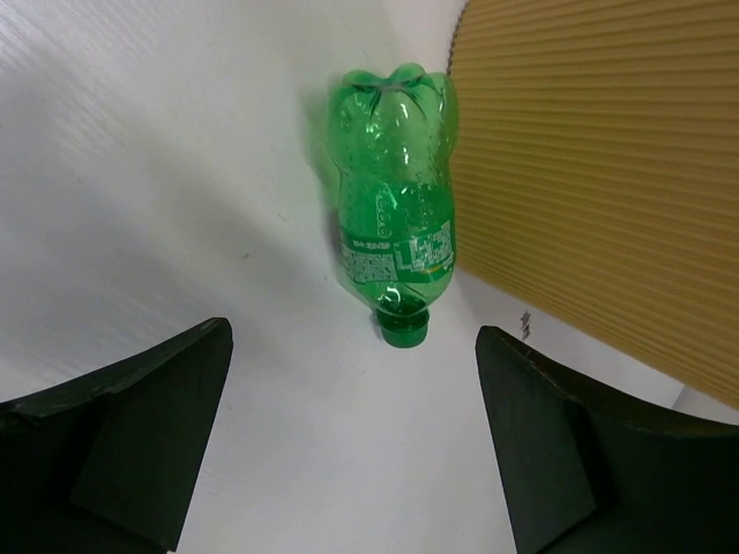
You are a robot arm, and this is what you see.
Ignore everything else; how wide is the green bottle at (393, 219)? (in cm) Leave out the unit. 6
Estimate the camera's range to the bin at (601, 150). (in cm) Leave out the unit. 19
